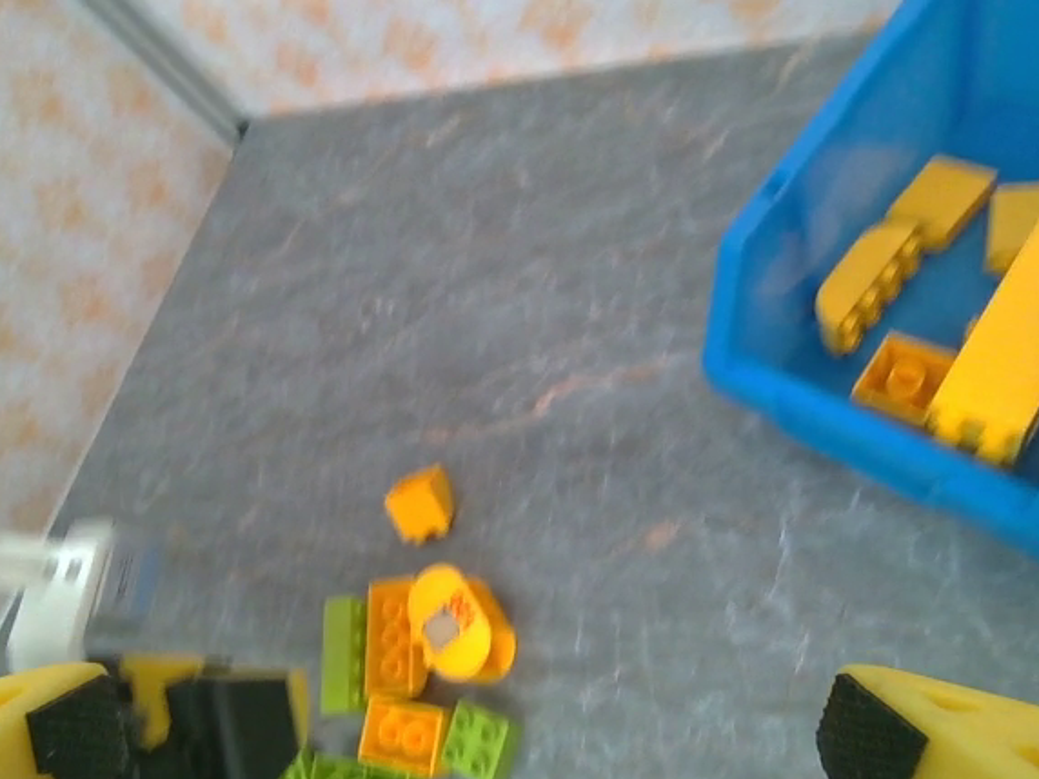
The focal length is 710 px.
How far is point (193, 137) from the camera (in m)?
0.79
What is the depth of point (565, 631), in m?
0.38
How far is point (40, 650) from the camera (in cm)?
27.0
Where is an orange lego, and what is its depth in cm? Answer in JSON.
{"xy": [405, 734], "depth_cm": 37.7}
